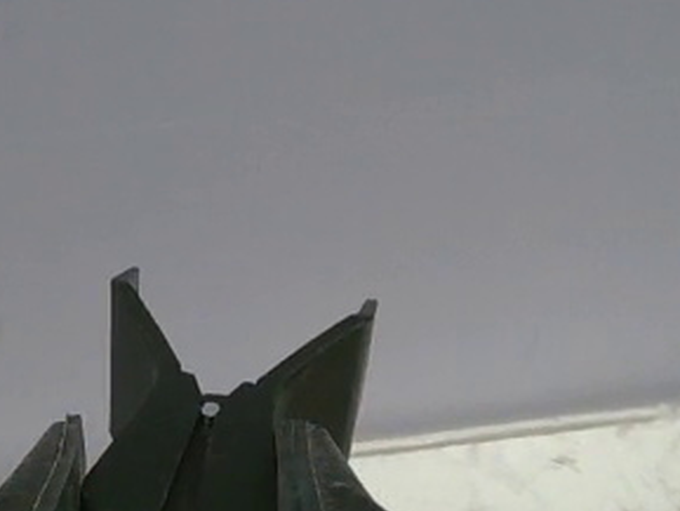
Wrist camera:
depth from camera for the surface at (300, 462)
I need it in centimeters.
11.9 cm.
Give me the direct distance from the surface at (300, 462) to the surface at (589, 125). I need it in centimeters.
37.9 cm.
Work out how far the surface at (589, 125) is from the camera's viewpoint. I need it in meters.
0.467 m.
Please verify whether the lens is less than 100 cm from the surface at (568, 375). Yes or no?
Yes.
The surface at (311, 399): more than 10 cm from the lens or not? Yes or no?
Yes.
